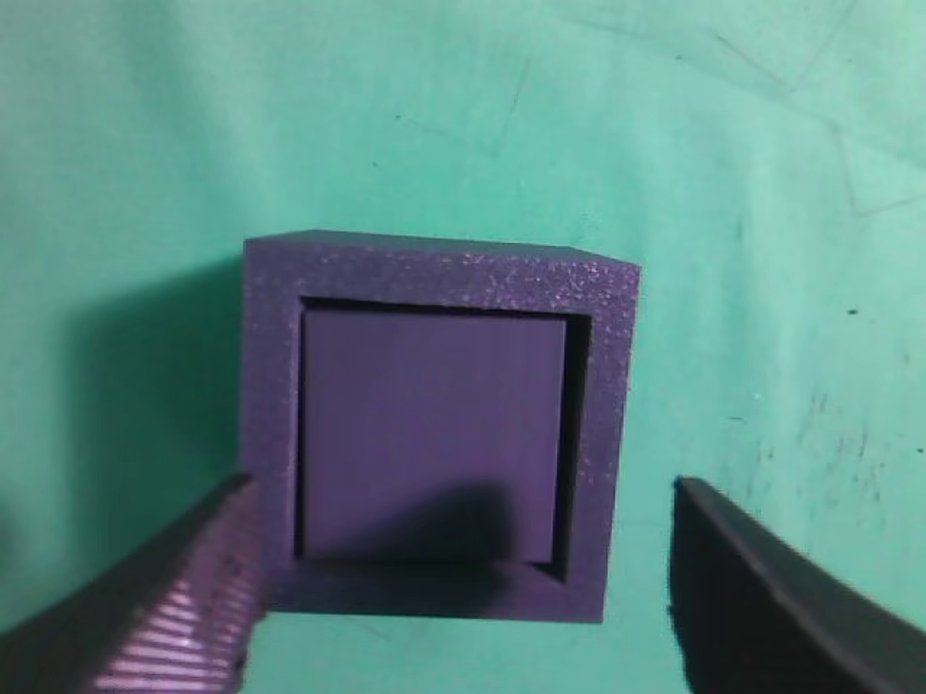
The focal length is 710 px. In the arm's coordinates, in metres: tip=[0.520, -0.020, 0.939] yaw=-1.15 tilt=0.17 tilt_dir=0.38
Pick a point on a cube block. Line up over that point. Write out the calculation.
Cube block: pixel (428, 434)
Where the gripper would land: (455, 399)
Gap right in the image ≈ -0.006 m
Gap up in the image ≈ -0.007 m
Image right, in the arm's axes = (cos(yaw), sin(yaw)) = (cos(-1.15), sin(-1.15)) = (0.408, -0.913)
Image up, in the arm's axes = (-sin(yaw), cos(yaw)) = (0.913, 0.408)
Move = gap right · image right + gap up · image up = -0.006 · (0.408, -0.913) + (-0.007) · (0.913, 0.408) = (-0.009, 0.003) m
New position = tip + move = (0.520, -0.020) + (-0.009, 0.003) = (0.511, -0.017) m
Distance to move = √((-0.009)² + 0.003²) = 0.009 m
Already lined up (within 0.02 m)? 0.009 < 0.02, so yes
